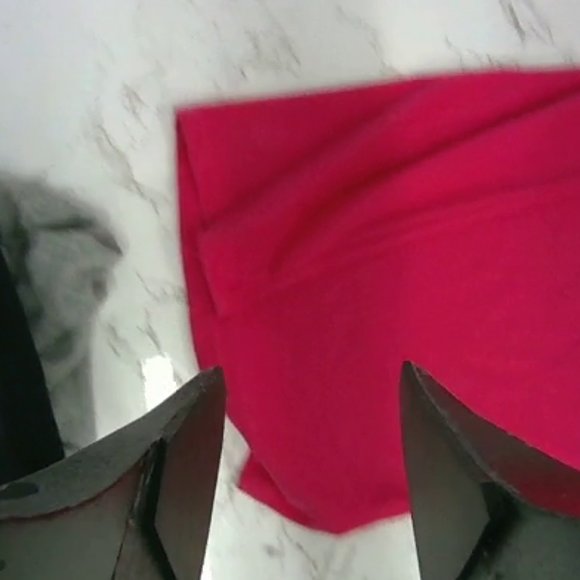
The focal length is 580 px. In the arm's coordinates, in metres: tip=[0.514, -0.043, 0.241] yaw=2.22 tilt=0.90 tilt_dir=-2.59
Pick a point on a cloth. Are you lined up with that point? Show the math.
Cloth: at (548, 237)
Spot straight below the gripper: (271, 340)
Offset right in the image ≈ 0.191 m
Offset up in the image ≈ 0.068 m
Image right, in the arm's axes = (cos(yaw), sin(yaw)) = (cos(2.22), sin(2.22)) = (-0.605, 0.797)
Image up, in the arm's axes = (-sin(yaw), cos(yaw)) = (-0.797, -0.605)
Move = offset right × image right + offset up × image up = 0.191 × (-0.605, 0.797) + 0.068 × (-0.797, -0.605) = (-0.170, 0.111) m
New position = tip + move = (0.514, -0.043) + (-0.170, 0.111) = (0.344, 0.068) m
Distance to move = √((-0.170)² + 0.111²) = 0.203 m
Lined up (within 0.02 m)? 0.203 ≥ 0.02, so no
